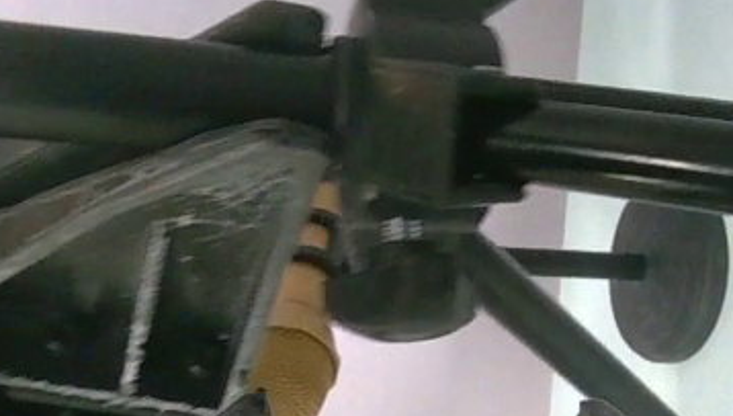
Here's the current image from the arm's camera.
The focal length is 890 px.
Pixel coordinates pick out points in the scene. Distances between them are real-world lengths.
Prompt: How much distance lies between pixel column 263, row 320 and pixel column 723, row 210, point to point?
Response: 3.8 inches.

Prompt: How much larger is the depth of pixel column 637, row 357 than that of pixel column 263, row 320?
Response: 14.4 inches.

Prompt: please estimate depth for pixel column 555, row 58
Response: 29.7 inches.

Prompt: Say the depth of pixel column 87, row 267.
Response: 7.1 inches.

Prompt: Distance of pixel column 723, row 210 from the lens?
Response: 4.9 inches.

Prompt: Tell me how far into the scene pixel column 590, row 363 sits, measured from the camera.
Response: 8.2 inches.

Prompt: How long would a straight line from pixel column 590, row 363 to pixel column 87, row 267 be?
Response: 4.6 inches.

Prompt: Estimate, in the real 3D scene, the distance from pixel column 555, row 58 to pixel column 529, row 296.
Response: 23.3 inches.

